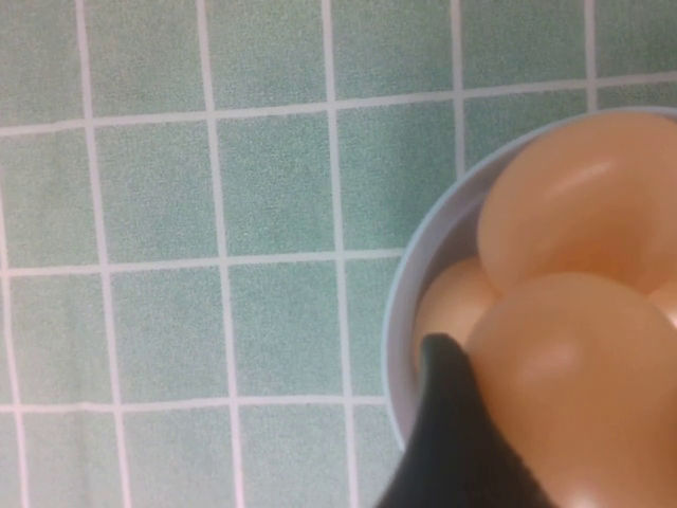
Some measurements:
Locate a bowl with one point. If something is missing from the image, reply "missing". x=406, y=308
How much distance separates the camera from the spot at x=106, y=450? approximately 22.5 cm
